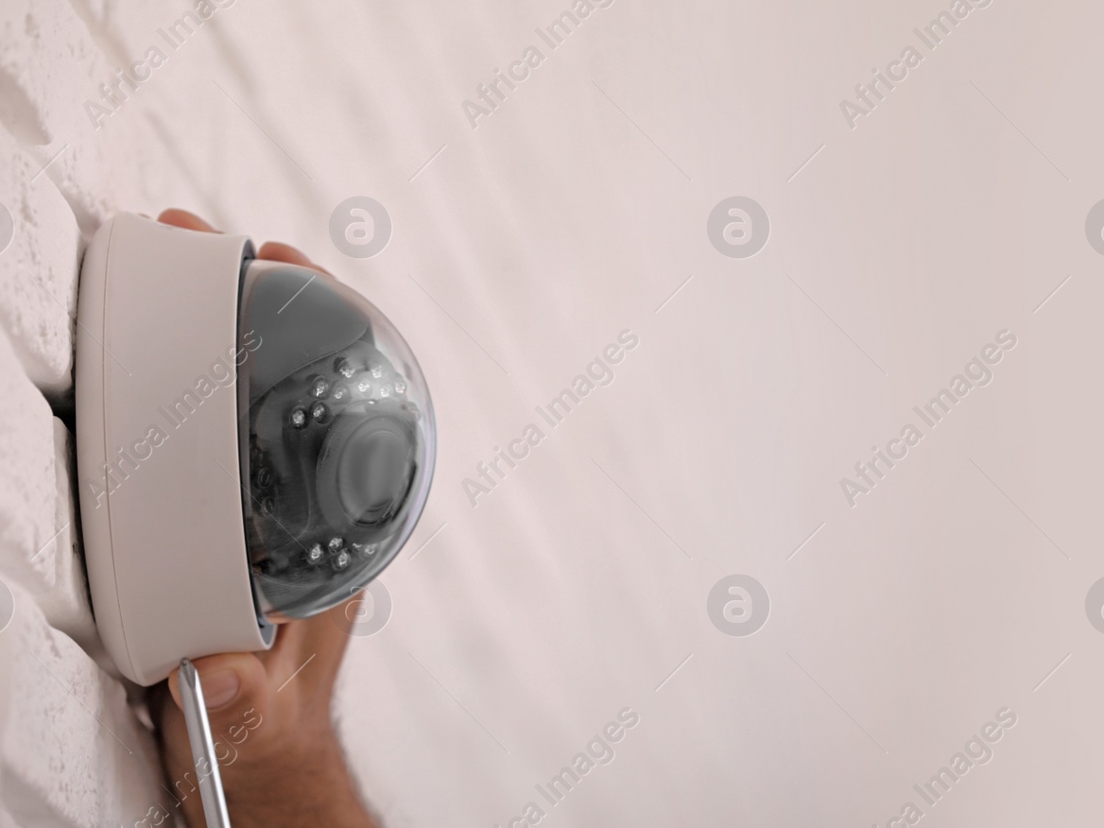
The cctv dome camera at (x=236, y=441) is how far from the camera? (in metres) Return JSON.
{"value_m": 0.276}

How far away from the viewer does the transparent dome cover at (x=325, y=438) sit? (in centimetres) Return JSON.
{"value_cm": 28.5}

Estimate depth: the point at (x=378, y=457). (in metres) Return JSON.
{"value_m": 0.295}

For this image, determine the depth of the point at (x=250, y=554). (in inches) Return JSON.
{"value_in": 11.2}

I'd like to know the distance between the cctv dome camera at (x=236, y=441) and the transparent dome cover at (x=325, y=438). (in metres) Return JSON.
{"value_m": 0.022}

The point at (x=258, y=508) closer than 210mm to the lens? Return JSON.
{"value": false}

